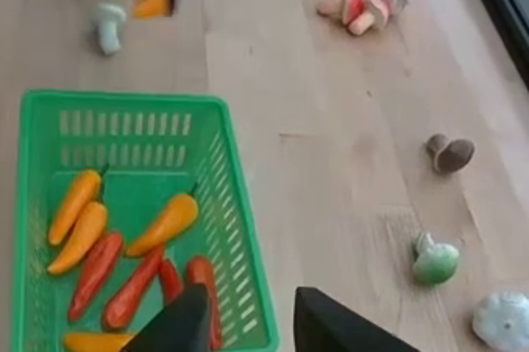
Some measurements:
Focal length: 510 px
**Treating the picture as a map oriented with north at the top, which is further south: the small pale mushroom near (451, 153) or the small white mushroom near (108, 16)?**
the small pale mushroom

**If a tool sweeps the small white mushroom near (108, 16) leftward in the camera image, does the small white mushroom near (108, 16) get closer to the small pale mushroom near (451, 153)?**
no

